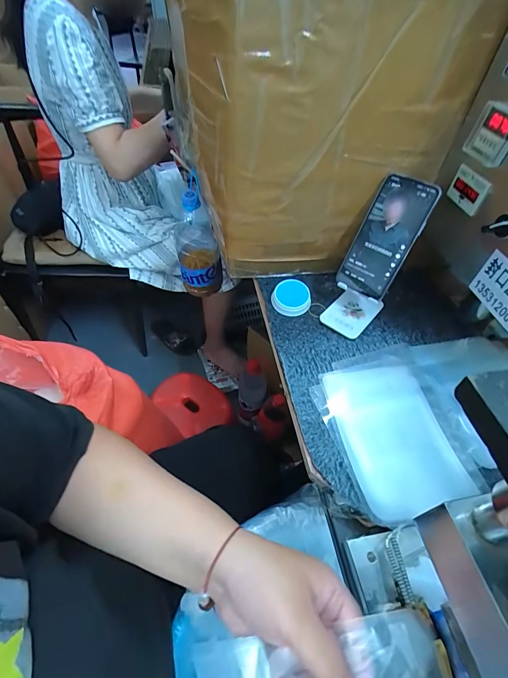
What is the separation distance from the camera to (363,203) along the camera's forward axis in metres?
0.49

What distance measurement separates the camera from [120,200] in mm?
941

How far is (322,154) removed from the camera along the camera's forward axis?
43.3cm

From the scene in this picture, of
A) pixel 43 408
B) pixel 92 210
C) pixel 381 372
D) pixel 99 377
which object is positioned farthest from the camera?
pixel 92 210

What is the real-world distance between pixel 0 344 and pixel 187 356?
0.80 meters

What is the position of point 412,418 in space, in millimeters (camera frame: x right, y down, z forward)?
(200, 100, 419)

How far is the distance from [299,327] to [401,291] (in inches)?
8.33

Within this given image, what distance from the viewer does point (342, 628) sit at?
0.823 ft

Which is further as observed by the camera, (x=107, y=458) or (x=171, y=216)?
(x=171, y=216)

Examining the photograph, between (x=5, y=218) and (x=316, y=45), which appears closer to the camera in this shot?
(x=316, y=45)

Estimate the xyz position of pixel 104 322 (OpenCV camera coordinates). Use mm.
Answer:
(-529, -59, 1175)

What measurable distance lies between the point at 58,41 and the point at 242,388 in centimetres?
87.6

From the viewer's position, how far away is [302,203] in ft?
1.61

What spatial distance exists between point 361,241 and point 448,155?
0.15 metres

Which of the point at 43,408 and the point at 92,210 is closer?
the point at 43,408

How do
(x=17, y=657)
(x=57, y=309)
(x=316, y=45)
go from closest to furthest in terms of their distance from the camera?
(x=17, y=657) → (x=316, y=45) → (x=57, y=309)

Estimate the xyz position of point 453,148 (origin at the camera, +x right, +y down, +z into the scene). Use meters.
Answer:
(0.266, -0.255, 0.444)

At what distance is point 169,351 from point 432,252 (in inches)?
39.84

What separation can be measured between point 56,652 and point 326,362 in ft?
1.30

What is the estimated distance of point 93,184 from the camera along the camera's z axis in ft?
3.02

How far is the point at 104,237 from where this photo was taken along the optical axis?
36.59 inches

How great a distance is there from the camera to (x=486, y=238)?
0.51 m

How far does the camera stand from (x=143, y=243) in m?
0.95
